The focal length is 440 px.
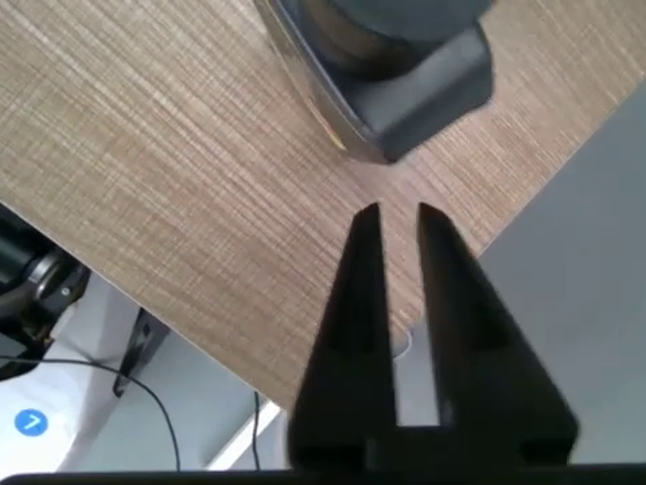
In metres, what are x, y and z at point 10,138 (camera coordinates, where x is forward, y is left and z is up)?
(0.188, 0.125, 0.042)

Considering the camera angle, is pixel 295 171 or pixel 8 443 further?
pixel 8 443

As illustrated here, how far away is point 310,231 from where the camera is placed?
0.20m

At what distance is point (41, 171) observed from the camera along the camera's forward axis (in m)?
0.19

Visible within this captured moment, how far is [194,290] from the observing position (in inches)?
7.95

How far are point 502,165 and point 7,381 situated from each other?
81.1 cm

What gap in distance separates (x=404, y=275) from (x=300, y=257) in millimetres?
48

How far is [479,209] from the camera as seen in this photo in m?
0.20

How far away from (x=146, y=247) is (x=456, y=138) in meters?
0.14

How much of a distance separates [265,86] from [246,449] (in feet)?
3.50

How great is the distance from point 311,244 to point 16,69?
13.5cm

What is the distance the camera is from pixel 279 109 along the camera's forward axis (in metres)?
0.19

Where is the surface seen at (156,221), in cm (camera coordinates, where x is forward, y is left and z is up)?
(19.6, 7.1, 0.9)

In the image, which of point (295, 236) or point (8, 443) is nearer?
point (295, 236)

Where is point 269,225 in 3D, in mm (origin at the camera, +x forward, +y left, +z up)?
(197, 23, 7)

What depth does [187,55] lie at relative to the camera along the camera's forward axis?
0.18 m

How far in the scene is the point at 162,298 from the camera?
0.663 ft

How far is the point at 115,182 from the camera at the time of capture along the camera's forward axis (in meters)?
0.19

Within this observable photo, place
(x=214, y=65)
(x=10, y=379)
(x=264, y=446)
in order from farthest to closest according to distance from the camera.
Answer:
(x=264, y=446), (x=10, y=379), (x=214, y=65)

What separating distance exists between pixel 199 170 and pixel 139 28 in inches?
2.32

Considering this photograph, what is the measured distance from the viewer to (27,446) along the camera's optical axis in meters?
0.73

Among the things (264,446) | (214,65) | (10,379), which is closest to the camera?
(214,65)

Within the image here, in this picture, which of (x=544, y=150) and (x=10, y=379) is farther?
(x=10, y=379)
